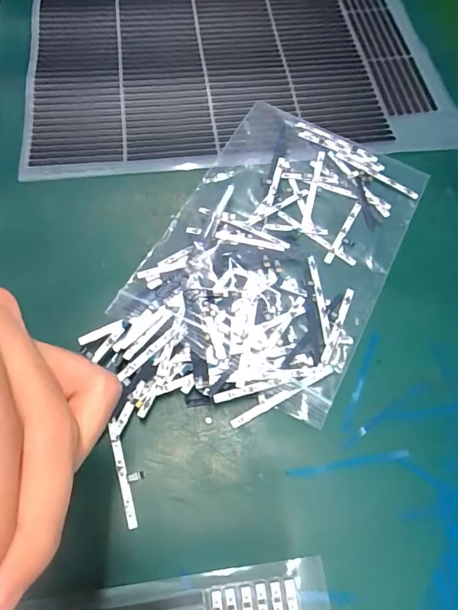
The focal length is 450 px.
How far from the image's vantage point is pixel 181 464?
0.22 m

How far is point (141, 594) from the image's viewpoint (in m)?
0.19

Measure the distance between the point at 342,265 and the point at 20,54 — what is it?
0.933ft

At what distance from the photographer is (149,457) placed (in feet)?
0.72

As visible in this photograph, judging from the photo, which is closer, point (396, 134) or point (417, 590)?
point (417, 590)

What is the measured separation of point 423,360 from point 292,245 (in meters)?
0.10

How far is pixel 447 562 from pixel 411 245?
17.4 centimetres

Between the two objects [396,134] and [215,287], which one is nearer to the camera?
[215,287]

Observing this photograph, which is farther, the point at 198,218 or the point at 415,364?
the point at 198,218

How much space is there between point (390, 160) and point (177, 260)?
16.7cm

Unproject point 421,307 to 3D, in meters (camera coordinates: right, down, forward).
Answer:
(0.113, 0.002, 0.264)

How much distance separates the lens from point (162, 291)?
25.0 cm

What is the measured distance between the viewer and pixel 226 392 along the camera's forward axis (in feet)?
0.74

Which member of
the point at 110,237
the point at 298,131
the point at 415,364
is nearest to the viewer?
the point at 415,364

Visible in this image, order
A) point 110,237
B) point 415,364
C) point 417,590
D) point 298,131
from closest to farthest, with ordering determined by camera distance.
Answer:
point 417,590, point 415,364, point 110,237, point 298,131

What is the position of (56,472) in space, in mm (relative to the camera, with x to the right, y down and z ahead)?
(-48, 47, 126)

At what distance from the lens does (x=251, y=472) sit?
0.718ft

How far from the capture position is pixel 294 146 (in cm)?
31.0

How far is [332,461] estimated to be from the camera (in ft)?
0.72

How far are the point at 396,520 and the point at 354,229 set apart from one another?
167mm

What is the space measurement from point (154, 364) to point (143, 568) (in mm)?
92

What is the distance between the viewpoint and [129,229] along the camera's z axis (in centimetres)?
27.8

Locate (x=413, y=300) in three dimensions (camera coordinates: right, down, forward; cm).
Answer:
(10.9, -0.3, 26.5)
